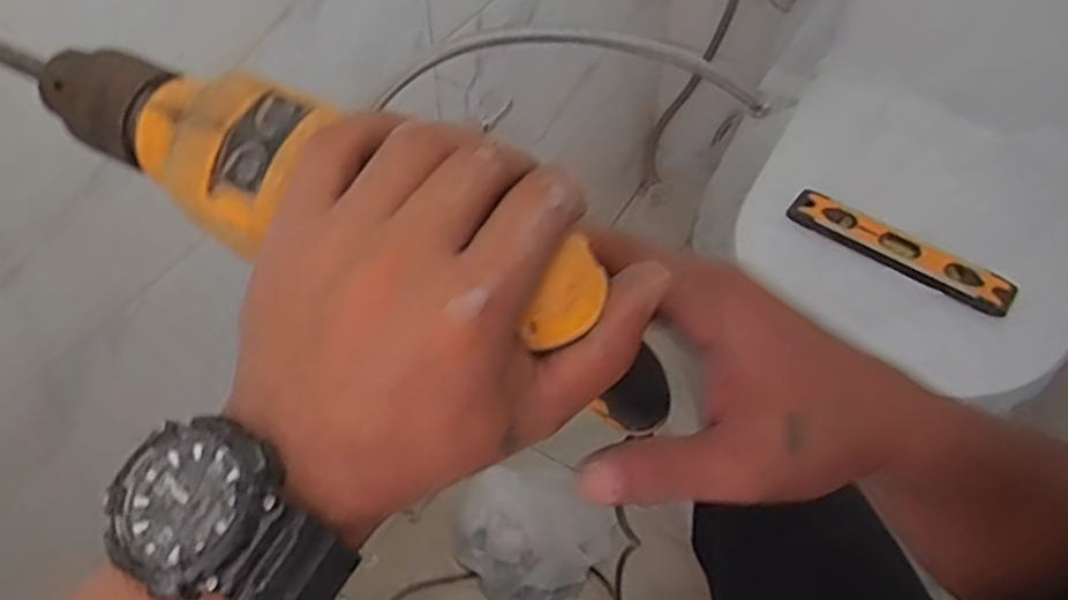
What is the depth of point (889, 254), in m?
0.783
